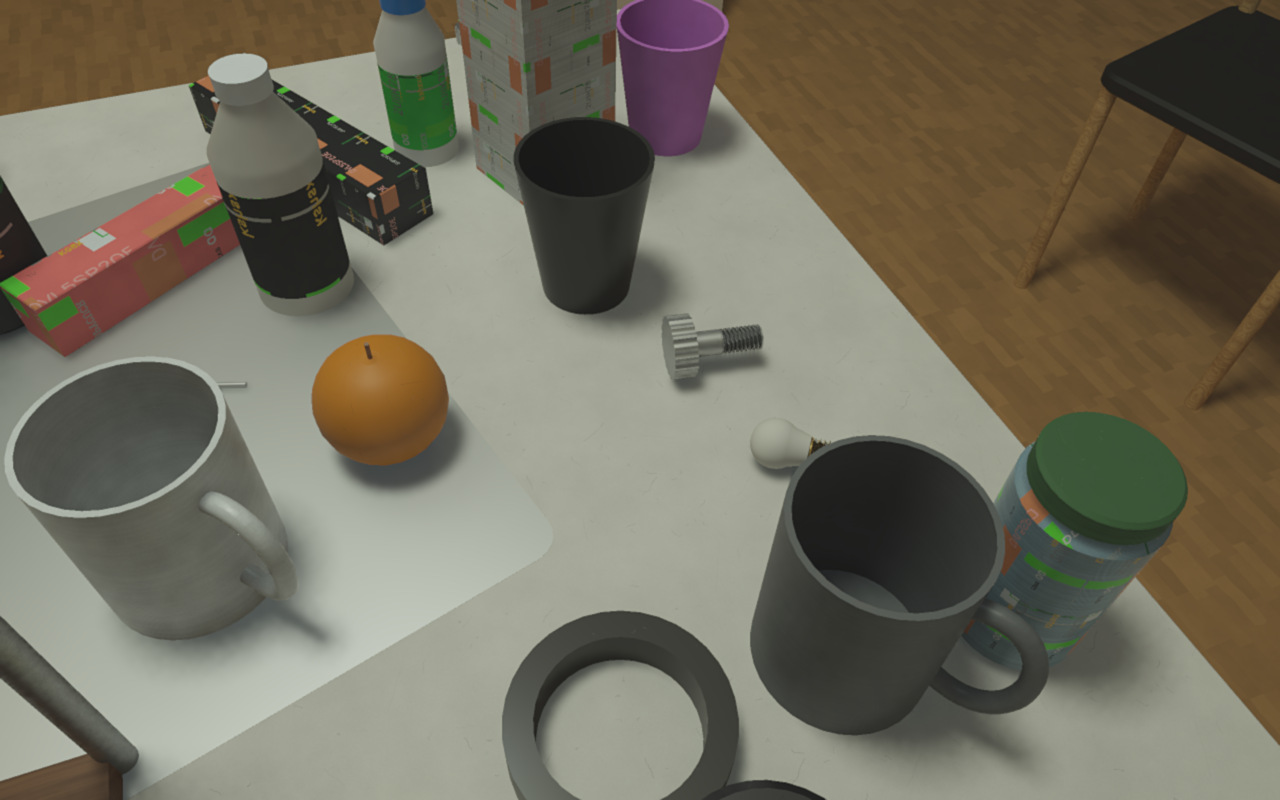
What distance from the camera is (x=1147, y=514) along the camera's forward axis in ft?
1.18

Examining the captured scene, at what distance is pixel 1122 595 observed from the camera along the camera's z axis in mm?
480

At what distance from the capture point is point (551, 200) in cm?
52.3

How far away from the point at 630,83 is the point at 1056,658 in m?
0.47

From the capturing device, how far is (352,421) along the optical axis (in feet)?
1.55

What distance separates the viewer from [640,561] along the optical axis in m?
0.48

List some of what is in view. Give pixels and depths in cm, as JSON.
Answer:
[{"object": "bulb", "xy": [782, 444], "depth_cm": 50.6}, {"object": "cup", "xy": [584, 228], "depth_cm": 53.6}]

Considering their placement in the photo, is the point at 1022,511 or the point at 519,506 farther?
the point at 519,506

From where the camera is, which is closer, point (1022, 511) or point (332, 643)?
point (1022, 511)

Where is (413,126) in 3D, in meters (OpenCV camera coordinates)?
(-0.163, -0.197, 0.671)

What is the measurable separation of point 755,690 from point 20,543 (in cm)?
38.0

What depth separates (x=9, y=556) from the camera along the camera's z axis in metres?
0.47

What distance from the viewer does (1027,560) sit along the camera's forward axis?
1.287ft

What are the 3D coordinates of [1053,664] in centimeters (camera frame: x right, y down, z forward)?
(19.7, 12.6, 44.5)

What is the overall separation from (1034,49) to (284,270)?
7.951 feet

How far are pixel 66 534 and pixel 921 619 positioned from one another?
340 mm

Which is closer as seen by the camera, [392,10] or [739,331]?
[739,331]

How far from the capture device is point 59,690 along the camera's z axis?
0.35m
